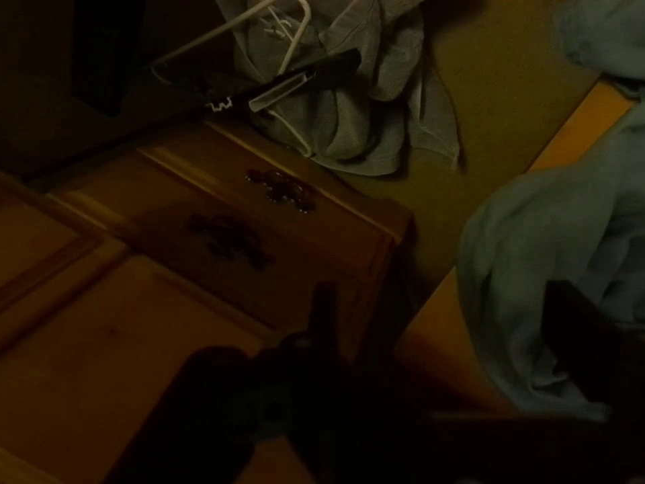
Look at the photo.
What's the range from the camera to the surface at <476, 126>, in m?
Close to 0.748 meters.
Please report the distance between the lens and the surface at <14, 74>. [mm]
Around 938 millimeters.
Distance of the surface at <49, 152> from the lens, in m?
Roughly 1.003 meters.
